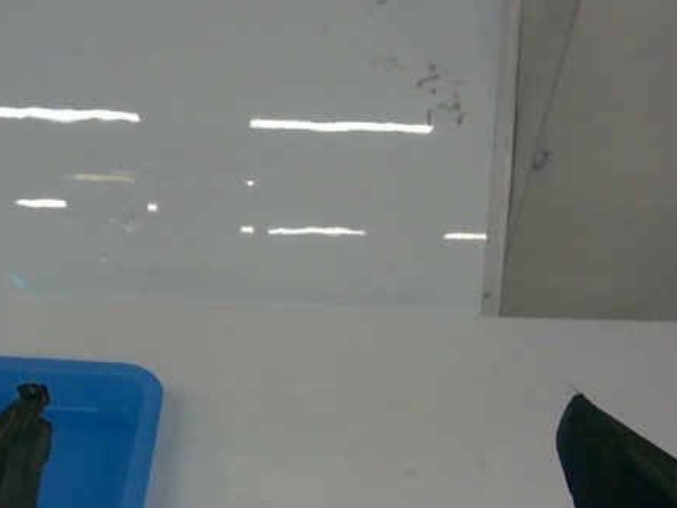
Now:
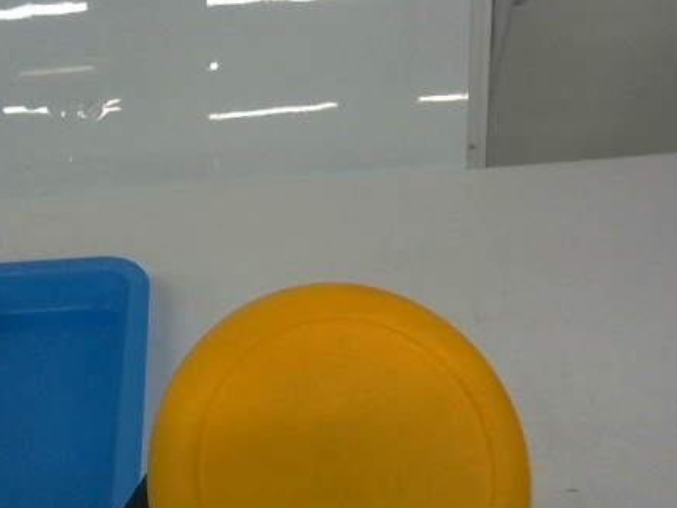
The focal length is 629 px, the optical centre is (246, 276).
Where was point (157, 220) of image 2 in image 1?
[177, 330]
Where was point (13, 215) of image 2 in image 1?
[41, 309]
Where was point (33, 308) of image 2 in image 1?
[49, 403]
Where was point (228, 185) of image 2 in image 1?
[248, 305]
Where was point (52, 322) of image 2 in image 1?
[65, 420]
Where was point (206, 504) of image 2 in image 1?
moved
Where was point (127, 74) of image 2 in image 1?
[168, 192]
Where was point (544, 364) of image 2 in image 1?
out of view
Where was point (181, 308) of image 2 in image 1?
[190, 421]
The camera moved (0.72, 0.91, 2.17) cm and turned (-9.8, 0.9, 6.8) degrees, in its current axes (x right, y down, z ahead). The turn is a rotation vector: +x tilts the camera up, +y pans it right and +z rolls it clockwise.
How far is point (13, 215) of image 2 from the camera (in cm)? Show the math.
Match in image 1: (41, 309)
Lens distortion: small
With the camera's turn undone = (41, 309) rotated by (9.8, -0.9, -6.8) degrees = (29, 226)
Shift in x = 29 - 13 = 16 px
Pixels from centre = 29 - 246 = -217 px
Depth = (focal length · move right - pixels from centre · move ahead) / shift = (629 · 0.72 - (-217) · 2.17) / 16 = (452.88 - (-470.89)) / 16 = 923.77 / 16 = 57.7 cm
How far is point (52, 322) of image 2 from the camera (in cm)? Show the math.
Match in image 1: (65, 420)
Lens distortion: small
With the camera's turn undone = (65, 420) rotated by (9.8, -0.9, -6.8) degrees = (71, 331)
Shift in x = 71 - 52 = 19 px
Pixels from centre = 71 - 246 = -175 px
Depth = (focal length · move right - pixels from centre · move ahead) / shift = (629 · 0.72 - (-175) · 2.17) / 19 = (452.88 - (-379.75)) / 19 = 832.63 / 19 = 43.8 cm
